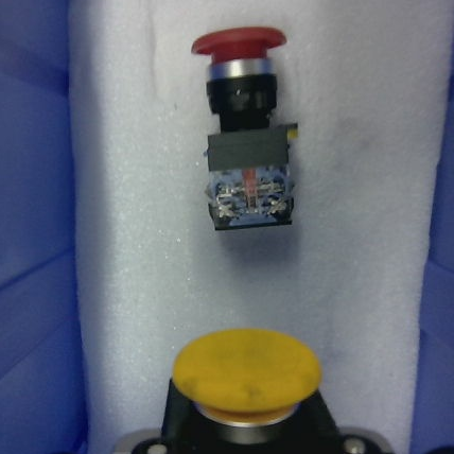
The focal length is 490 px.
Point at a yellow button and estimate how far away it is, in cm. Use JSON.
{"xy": [240, 371], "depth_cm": 14.0}
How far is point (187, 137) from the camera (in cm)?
23.0
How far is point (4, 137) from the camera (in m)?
0.17
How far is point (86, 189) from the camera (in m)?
0.23
